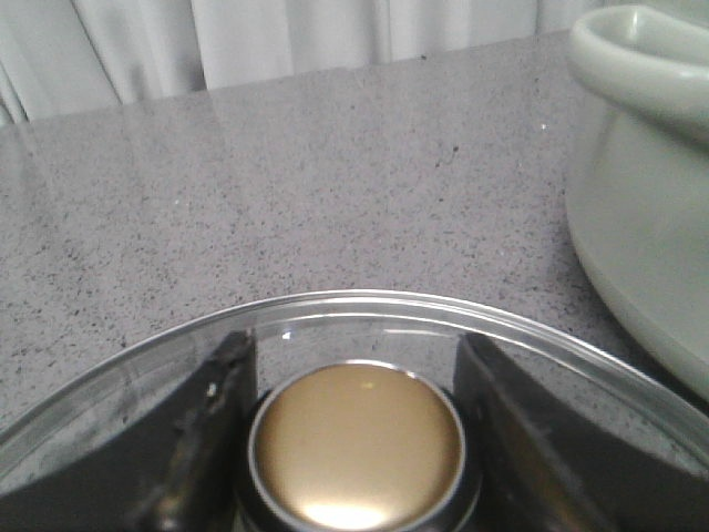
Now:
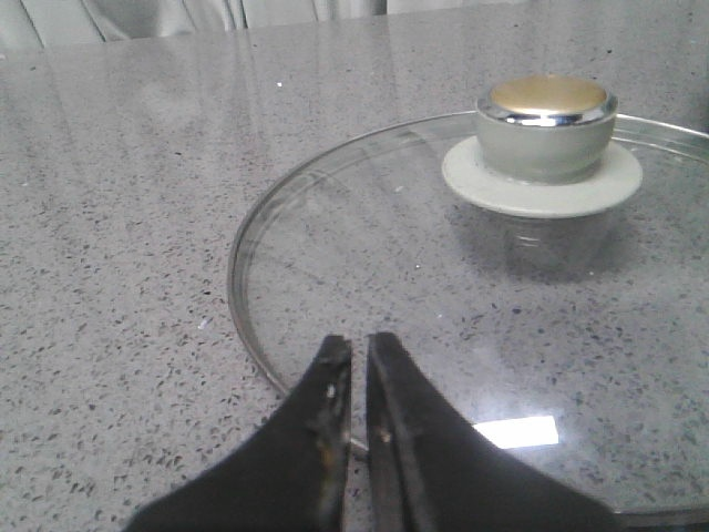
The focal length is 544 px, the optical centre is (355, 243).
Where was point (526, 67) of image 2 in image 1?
[364, 180]
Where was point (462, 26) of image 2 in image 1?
[292, 109]
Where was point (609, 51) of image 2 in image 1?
[456, 148]
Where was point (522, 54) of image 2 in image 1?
[359, 158]
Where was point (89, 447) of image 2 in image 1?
out of view
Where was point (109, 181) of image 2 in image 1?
out of view
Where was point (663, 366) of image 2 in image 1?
out of view
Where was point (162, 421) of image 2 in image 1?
out of view
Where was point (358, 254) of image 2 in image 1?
out of view
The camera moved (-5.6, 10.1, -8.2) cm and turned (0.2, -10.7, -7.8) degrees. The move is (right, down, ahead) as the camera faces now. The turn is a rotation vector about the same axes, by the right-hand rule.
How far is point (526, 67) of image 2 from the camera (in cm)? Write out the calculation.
In image 1: (364, 180)
Lens distortion: small
Corrected for the turn = (364, 180) rotated by (-0.2, 10.7, 7.8) degrees = (475, 189)
Disparity in y = 189 - 67 = 122 px
Pixels from centre = 189 - 243 = -54 px
Depth = (focal length * move down - pixels from centre * move ahead) / disparity = (544 * 10.1 - (-54) * (-8.2)) / 122 = (5494.4 - 442.8) / 122 = 5051.6 / 122 = 41.4 cm
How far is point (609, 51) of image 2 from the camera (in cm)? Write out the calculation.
In image 1: (456, 148)
Lens distortion: small
Corrected for the turn = (456, 148) rotated by (-0.2, 10.7, 7.8) degrees = (579, 167)
Disparity in y = 167 - 51 = 116 px
Pixels from centre = 167 - 243 = -76 px
Depth = (focal length * move down - pixels from centre * move ahead) / disparity = (544 * 10.1 - (-76) * (-8.2)) / 116 = (5494.4 - 623.2) / 116 = 4871.2 / 116 = 42.0 cm
